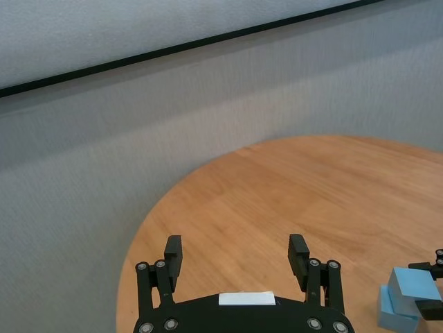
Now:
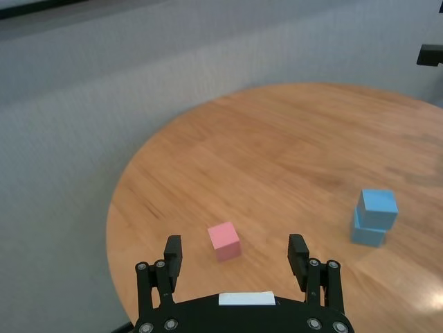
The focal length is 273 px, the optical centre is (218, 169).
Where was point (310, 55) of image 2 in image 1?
[333, 107]
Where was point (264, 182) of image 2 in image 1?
[282, 245]
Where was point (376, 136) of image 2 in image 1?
[405, 197]
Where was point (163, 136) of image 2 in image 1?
[182, 187]
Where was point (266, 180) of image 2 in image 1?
[284, 242]
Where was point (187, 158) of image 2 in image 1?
[204, 213]
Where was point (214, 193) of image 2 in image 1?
[230, 253]
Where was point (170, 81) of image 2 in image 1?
[192, 134]
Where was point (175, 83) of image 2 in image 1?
[197, 136]
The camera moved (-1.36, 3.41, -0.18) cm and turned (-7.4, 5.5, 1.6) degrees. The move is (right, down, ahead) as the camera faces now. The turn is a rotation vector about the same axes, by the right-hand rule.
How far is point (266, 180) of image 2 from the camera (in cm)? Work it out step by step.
Match in image 1: (284, 242)
Lens distortion: small
Without the rotation = (284, 242) rotated by (7.4, -5.5, -1.6) degrees = (257, 203)
Disparity in y = 203 - 180 = 23 px
Pixels from centre = 203 - 169 = 34 px
Depth = (focal length * move down - pixels from centre * move ahead) / disparity = (273 * 3.41 - 34 * (-0.18)) / 23 = (930.93 - (-6.12)) / 23 = 937.05 / 23 = 40.7 cm
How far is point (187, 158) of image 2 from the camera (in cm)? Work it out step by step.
Match in image 1: (204, 213)
Lens distortion: small
Without the rotation = (204, 213) rotated by (7.4, -5.5, -1.6) degrees = (179, 178)
Disparity in y = 178 - 158 = 20 px
Pixels from centre = 178 - 169 = 9 px
Depth = (focal length * move down - pixels from centre * move ahead) / disparity = (273 * 3.41 - 9 * (-0.18)) / 20 = (930.93 - (-1.62)) / 20 = 932.55 / 20 = 46.6 cm
